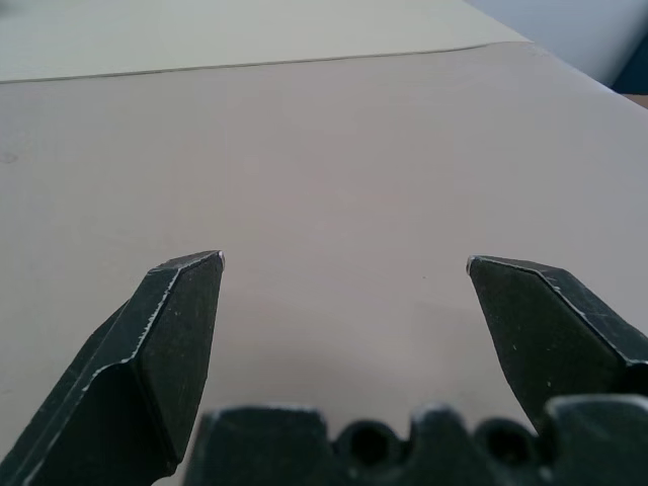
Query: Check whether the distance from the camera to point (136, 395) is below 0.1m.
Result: yes
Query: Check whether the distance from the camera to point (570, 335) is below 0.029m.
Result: no
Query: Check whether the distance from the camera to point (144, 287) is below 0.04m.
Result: no
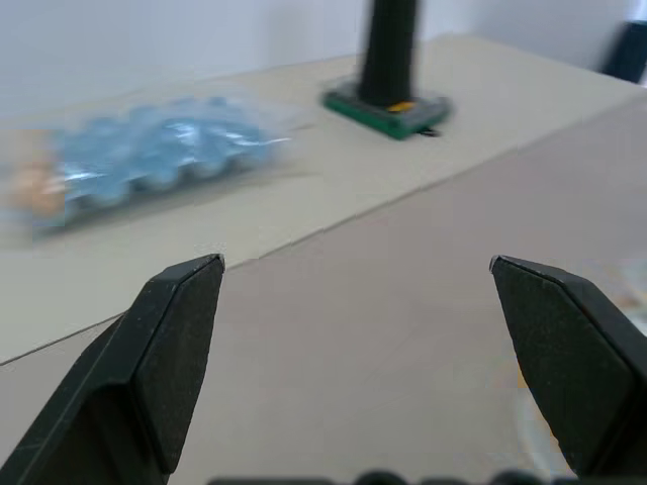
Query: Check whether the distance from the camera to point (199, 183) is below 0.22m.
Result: no
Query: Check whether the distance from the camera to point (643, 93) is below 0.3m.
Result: no
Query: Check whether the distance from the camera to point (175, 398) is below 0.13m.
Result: yes
